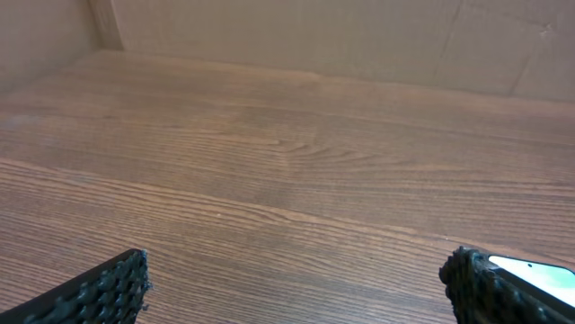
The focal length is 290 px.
<question>Distance from camera to the spot at x=81, y=56: does it exceed 90 cm?</question>
<answer>no</answer>
<question>I'd like the distance from the camera to the spot at x=250, y=222.</question>
<answer>Depth: 30.0 cm.</answer>
<question>Can you tell me which is farther away, the spot at x=214, y=100 or the spot at x=473, y=222?</question>
<answer>That's the spot at x=214, y=100.</answer>
<question>the depth at the spot at x=172, y=56?</question>
<answer>The depth is 64.7 cm.</answer>
